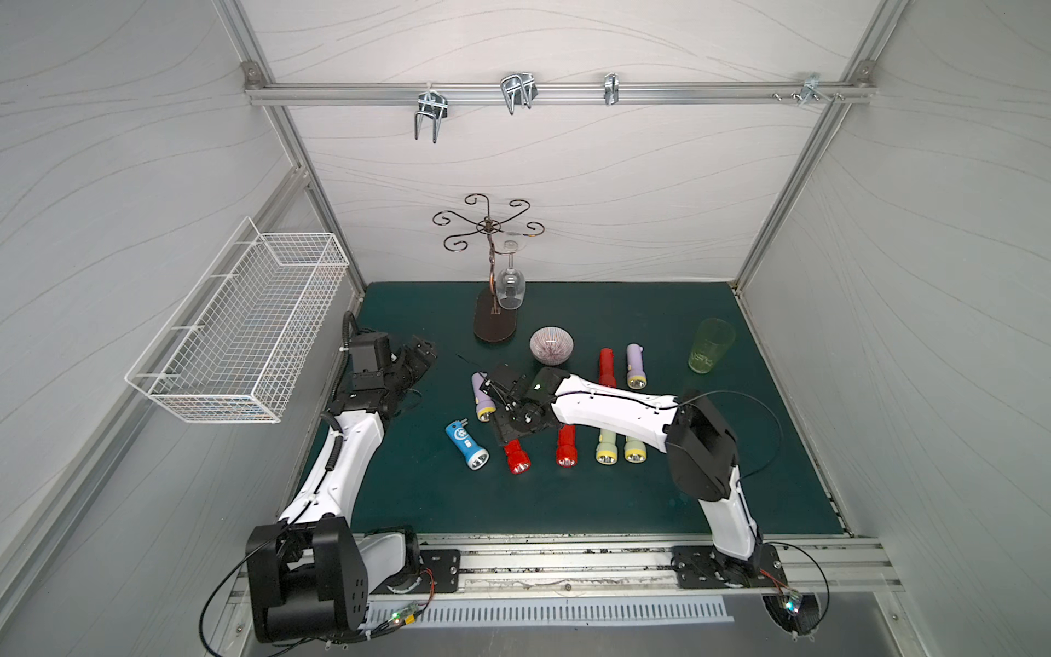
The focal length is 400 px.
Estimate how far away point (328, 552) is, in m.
0.399
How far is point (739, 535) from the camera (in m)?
0.601
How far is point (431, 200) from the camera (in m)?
1.052
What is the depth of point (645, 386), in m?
0.992
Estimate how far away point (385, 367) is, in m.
0.666
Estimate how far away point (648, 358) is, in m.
1.042
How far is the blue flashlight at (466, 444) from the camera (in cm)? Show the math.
Edges: (452, 421), (481, 467)
Physical span ≈ 12.2 cm
Span in pixels = √((481 - 452)² + (467 - 421)²) = 54 px
Distance from the camera = focal length × physical span / span in pixels = 400 × 12.2 / 54 = 90.4 cm
